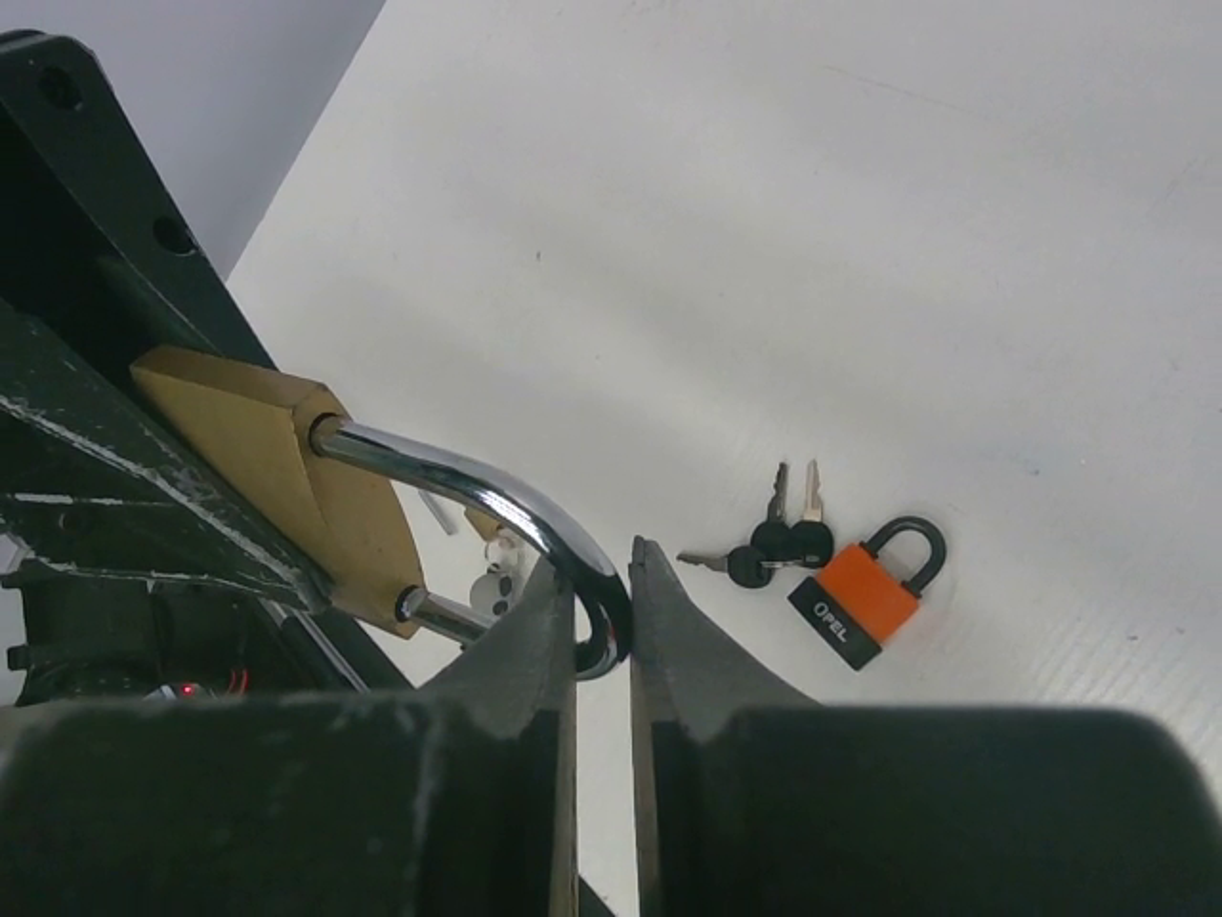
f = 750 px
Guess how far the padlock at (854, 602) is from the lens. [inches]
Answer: Somewhere near 13.3 in.
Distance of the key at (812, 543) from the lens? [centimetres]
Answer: About 36.5 cm from the camera.
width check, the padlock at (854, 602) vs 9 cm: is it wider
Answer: No.
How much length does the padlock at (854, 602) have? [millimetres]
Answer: Approximately 73 mm.
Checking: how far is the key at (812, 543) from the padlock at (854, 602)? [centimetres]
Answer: My estimate is 3.8 cm.
